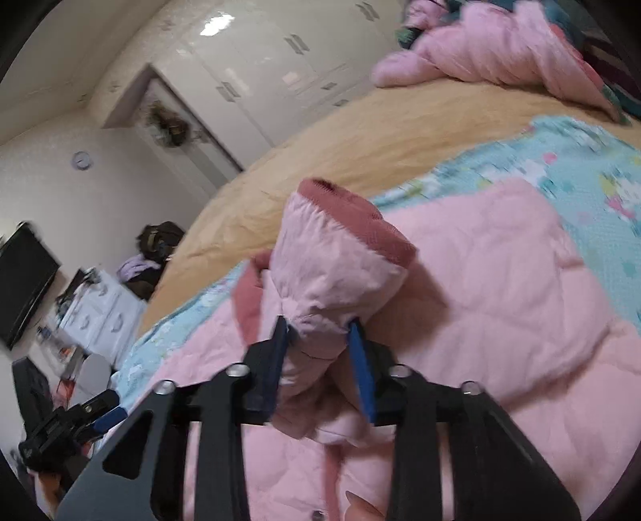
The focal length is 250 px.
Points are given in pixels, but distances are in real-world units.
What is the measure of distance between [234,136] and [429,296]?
2.519 meters

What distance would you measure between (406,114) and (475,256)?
2.114 feet

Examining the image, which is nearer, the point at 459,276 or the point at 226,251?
the point at 459,276

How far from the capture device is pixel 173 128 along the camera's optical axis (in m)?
2.182

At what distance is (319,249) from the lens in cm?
12.3

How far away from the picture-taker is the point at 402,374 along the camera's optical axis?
0.075m

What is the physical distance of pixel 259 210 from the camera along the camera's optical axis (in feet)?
2.310

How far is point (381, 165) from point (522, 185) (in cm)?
30.4

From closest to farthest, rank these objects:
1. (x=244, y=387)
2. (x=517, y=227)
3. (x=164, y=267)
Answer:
(x=244, y=387) → (x=517, y=227) → (x=164, y=267)

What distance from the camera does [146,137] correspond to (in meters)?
2.384

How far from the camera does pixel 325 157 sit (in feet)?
2.334

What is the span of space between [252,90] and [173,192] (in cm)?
165.5

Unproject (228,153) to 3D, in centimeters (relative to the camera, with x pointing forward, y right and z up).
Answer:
(243.4, -101.1, 123.7)

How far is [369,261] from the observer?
0.112m

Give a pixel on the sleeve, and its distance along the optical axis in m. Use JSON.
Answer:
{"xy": [337, 277], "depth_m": 0.114}

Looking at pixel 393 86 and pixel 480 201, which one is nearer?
pixel 480 201

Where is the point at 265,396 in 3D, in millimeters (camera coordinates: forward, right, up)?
(70, -17, -43)

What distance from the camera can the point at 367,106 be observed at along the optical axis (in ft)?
3.163
